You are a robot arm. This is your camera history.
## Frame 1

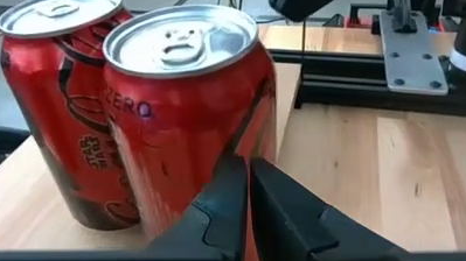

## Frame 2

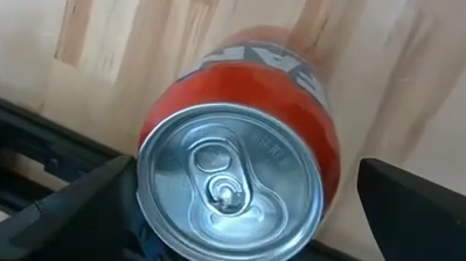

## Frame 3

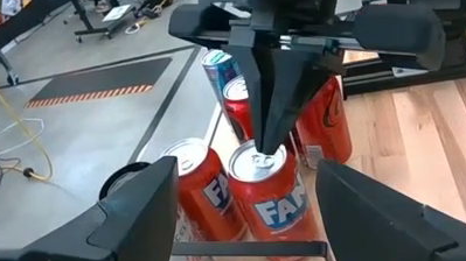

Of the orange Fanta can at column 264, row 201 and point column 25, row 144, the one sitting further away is point column 25, row 144.
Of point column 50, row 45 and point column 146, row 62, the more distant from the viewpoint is point column 50, row 45.
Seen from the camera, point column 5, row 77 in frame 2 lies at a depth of 24.5 cm.
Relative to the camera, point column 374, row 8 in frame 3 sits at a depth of 20.6 cm.
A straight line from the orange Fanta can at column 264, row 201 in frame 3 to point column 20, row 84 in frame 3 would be 424.9 cm long.
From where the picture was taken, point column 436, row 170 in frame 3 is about 47.4 cm away.
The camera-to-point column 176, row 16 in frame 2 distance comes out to 21.5 cm.
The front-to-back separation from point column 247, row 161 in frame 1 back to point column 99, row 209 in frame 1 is 6.4 cm.
